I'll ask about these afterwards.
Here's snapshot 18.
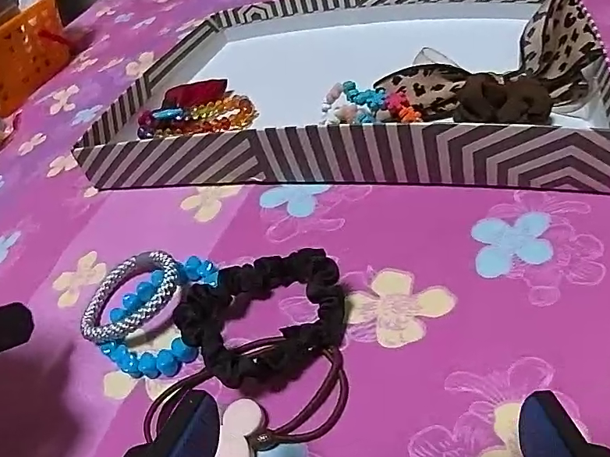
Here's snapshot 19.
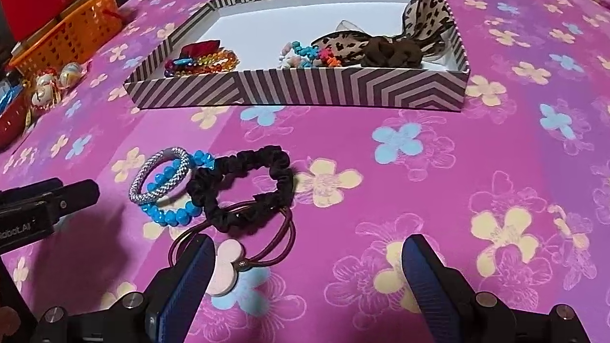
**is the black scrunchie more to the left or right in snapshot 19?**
left

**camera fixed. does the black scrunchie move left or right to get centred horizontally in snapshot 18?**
right

